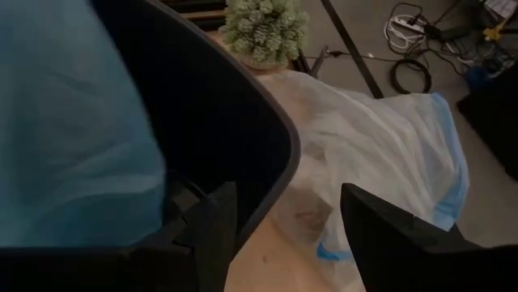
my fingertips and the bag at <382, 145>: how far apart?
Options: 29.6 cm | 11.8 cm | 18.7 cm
29.6 cm
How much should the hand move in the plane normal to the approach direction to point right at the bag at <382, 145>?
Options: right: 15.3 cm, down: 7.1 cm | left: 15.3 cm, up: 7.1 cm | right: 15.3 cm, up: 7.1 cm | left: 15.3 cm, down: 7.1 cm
right: 15.3 cm, down: 7.1 cm
